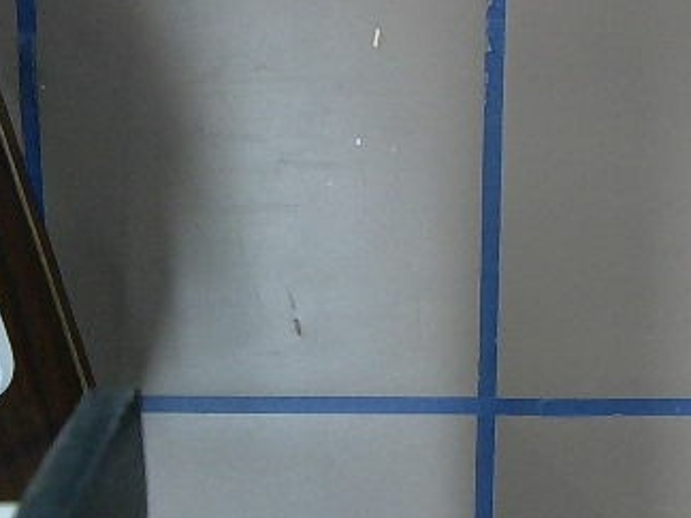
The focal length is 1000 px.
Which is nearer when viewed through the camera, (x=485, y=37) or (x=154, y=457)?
(x=485, y=37)

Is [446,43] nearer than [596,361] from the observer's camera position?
Yes

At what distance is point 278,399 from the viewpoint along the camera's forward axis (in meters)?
0.542

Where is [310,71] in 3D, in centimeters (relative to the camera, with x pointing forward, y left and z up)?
(49.5, 1.8, 9.4)

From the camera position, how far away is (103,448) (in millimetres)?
130

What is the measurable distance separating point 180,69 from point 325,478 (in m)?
0.232

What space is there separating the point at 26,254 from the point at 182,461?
144 millimetres

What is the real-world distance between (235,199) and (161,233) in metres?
0.043

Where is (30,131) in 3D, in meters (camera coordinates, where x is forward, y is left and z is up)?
(0.507, 0.160, 0.065)

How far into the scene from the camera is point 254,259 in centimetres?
52.2

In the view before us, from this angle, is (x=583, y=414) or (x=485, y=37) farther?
(x=583, y=414)

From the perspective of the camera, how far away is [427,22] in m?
0.486

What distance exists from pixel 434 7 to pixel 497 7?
32 millimetres

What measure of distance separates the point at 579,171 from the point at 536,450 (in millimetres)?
153

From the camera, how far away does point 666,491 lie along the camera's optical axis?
1.793 ft

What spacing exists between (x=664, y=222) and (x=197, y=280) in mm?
243

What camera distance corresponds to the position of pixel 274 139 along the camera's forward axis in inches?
19.87

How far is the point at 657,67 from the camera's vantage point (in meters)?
0.486

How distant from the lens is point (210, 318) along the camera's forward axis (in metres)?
0.532

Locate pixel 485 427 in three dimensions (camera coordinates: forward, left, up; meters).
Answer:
(0.542, -0.075, -0.089)

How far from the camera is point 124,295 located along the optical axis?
0.530m
